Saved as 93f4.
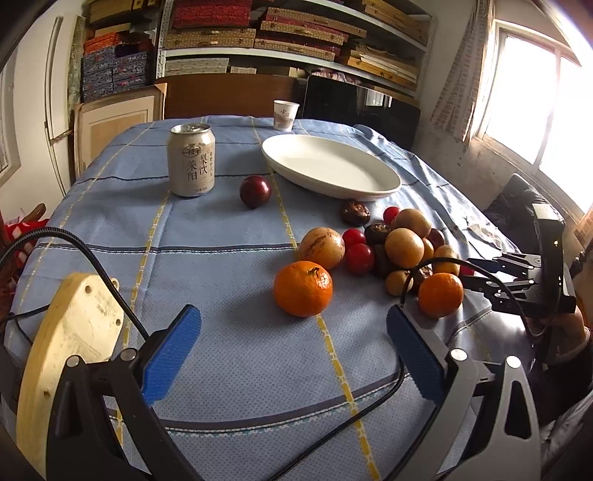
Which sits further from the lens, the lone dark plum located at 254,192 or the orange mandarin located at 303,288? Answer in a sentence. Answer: Of the orange mandarin located at 303,288 and the lone dark plum located at 254,192, the one farther from the camera is the lone dark plum.
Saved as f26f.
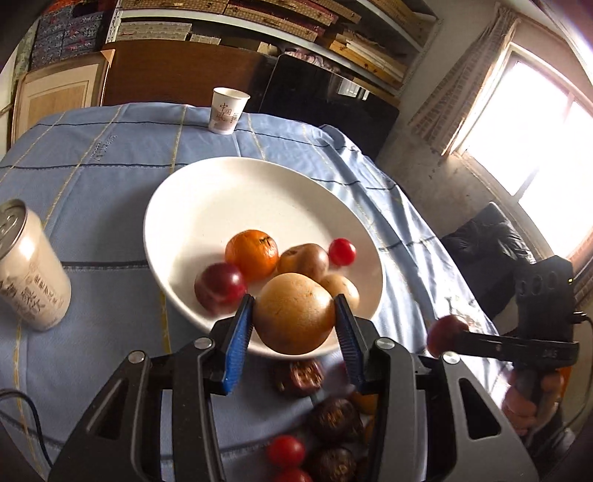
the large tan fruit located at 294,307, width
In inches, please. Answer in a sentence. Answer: The breadth of the large tan fruit located at 294,307 is about 1.6 inches.
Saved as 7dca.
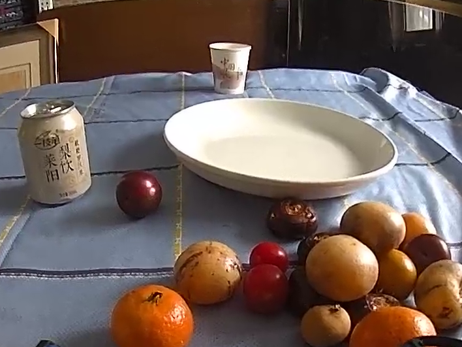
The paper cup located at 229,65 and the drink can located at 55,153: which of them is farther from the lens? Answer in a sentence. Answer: Measured from the camera, the farther of the paper cup located at 229,65 and the drink can located at 55,153 is the paper cup.
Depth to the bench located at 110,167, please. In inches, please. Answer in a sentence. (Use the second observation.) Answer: The bench located at 110,167 lies at roughly 8.9 inches from the camera.
